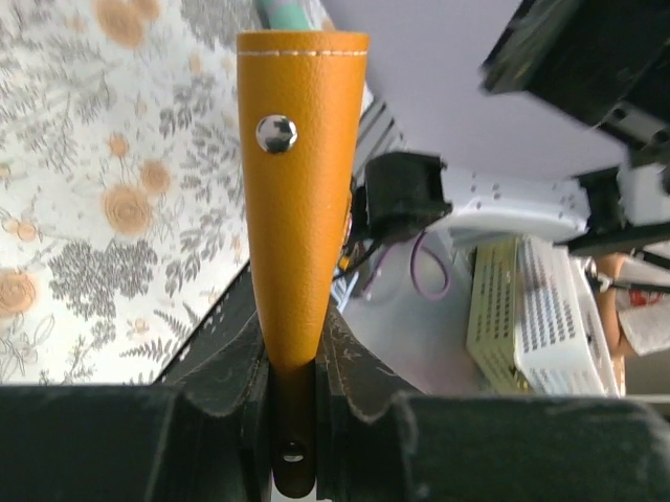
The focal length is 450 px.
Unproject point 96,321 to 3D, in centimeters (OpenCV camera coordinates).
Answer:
(-17.0, 5.0, 30.9)

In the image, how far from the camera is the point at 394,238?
1.529 ft

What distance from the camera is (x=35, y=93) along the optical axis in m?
0.309

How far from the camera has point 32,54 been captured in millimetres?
314

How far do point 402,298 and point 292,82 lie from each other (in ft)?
1.965

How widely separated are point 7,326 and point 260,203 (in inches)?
10.60

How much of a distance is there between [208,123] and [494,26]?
1.450ft

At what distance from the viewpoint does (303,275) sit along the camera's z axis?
0.086 m

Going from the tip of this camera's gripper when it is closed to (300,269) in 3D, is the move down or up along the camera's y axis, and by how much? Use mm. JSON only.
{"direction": "up", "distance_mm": 17}

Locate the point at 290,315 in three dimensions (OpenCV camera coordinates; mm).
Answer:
(-9, 13, 88)

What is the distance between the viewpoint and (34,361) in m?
0.271

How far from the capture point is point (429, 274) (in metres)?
0.744

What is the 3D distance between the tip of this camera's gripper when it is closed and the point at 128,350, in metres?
0.229

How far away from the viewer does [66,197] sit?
0.310 metres

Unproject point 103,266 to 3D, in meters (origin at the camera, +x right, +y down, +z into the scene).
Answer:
(-0.172, 0.011, 0.321)

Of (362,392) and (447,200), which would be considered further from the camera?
(447,200)

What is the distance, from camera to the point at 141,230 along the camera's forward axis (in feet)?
1.158

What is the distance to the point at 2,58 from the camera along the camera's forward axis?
296 millimetres

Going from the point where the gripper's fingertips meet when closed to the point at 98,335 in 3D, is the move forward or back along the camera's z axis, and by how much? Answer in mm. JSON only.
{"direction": "forward", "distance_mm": 159}

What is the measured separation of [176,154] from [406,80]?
17.93 inches

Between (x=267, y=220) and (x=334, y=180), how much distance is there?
14 millimetres

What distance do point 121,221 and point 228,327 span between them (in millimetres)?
130

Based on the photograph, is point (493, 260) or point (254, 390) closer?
point (254, 390)

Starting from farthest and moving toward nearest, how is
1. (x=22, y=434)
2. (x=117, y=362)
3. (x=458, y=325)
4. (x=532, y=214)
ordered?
(x=458, y=325), (x=532, y=214), (x=117, y=362), (x=22, y=434)

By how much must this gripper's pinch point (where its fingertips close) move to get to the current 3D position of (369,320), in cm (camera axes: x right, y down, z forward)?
(5.5, 6.8, 42.6)

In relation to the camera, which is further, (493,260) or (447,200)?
(493,260)

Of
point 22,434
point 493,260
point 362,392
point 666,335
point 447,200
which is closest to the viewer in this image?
point 22,434
